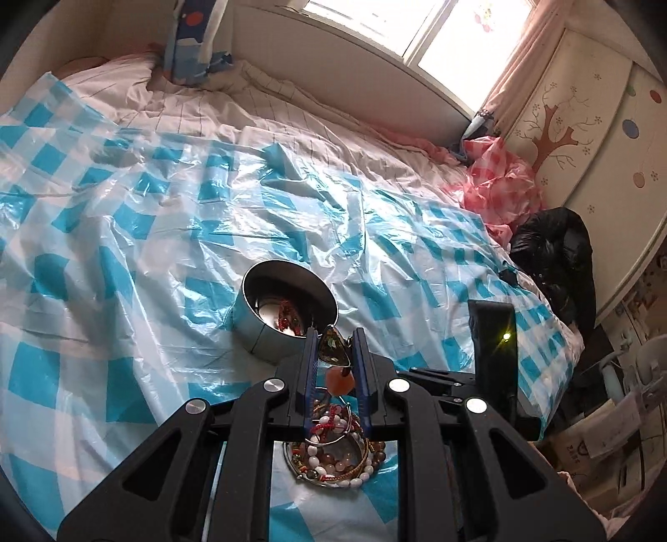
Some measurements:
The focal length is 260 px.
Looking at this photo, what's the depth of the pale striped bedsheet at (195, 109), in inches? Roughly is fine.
21 inches.

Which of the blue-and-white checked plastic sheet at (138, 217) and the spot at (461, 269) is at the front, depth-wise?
The blue-and-white checked plastic sheet at (138, 217).

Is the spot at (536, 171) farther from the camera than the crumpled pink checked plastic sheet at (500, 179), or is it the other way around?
The spot at (536, 171).

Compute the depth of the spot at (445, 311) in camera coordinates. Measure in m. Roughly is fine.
0.39 metres.

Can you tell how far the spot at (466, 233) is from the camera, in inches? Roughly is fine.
28 inches.

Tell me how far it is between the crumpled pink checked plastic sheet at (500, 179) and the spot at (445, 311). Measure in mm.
1011 millimetres.

